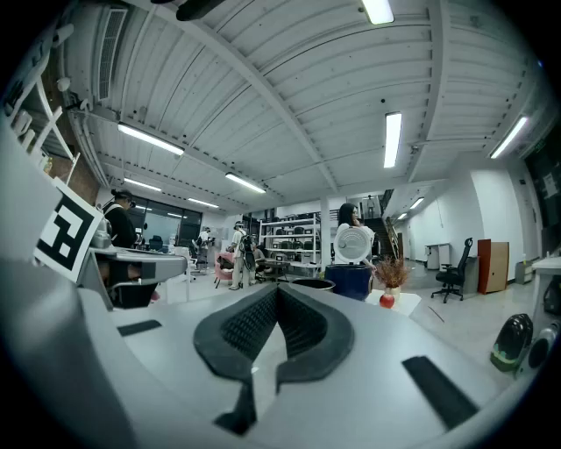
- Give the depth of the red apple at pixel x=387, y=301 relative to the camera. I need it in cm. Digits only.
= 47.8
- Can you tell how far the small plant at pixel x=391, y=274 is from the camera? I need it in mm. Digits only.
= 579
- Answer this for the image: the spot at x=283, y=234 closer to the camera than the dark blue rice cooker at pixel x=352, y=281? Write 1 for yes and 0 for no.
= 0
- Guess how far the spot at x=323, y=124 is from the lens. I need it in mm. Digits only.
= 1718
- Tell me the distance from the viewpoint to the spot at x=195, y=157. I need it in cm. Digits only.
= 226.8
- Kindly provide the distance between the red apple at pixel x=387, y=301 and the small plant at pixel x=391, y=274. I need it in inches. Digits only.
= 6.6
